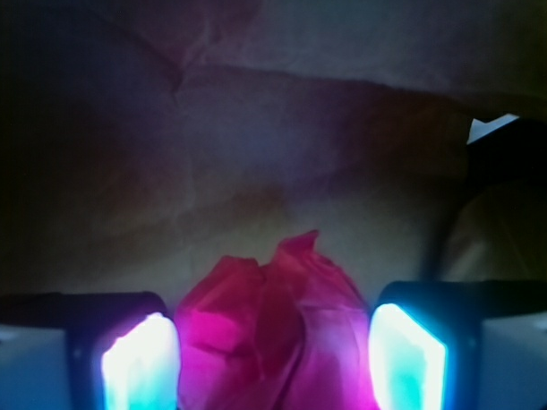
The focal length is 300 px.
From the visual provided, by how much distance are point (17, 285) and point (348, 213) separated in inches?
3.98

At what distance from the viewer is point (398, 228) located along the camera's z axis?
0.097 meters

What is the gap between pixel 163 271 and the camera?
3.32 inches

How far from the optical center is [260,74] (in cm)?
9.1

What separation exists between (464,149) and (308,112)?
0.178 ft

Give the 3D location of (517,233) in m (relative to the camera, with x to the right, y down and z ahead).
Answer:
(0.079, 0.009, 0.092)

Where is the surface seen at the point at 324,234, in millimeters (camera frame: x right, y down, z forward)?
(16, 9, 94)

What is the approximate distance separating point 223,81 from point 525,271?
4.48 inches

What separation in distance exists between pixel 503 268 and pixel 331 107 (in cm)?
7.6

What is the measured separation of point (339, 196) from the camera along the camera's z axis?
94 millimetres

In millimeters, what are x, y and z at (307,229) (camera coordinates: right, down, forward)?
(11, 8, 93)

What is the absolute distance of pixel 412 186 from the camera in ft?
0.318

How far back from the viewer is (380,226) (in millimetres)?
96

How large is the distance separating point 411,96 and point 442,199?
3.5 cm

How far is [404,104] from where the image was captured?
9.6 cm

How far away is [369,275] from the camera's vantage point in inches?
3.78

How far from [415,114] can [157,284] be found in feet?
0.317

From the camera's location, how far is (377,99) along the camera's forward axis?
3.70 inches
